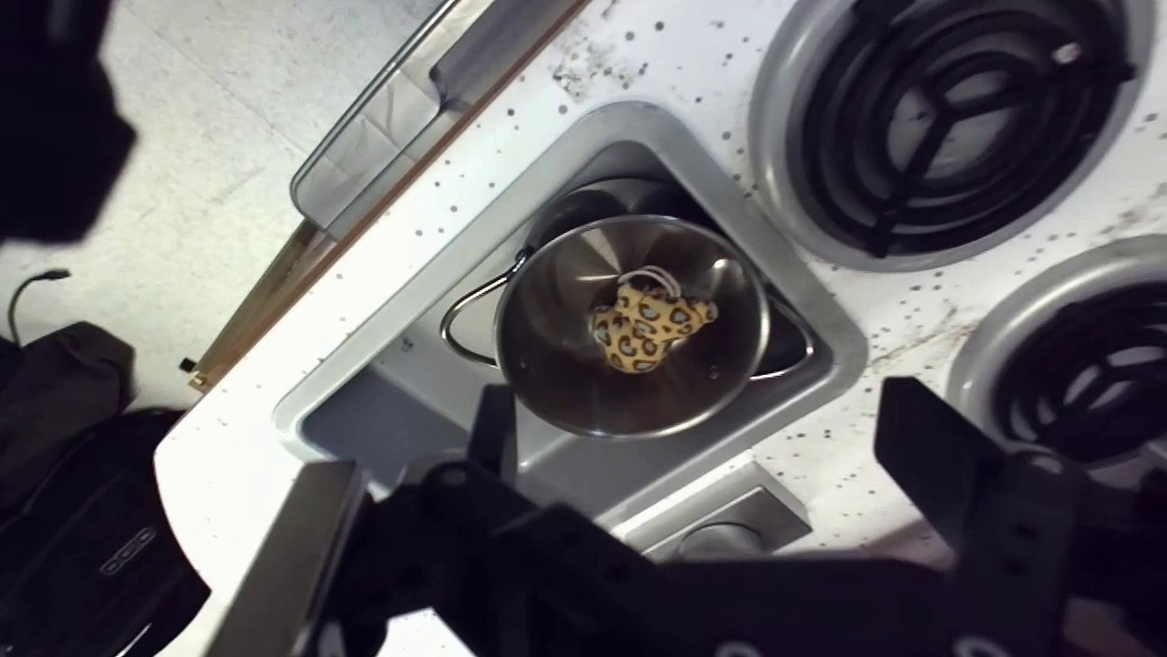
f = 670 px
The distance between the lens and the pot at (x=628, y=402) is 13 inches.
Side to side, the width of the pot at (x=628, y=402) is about 5 inches.
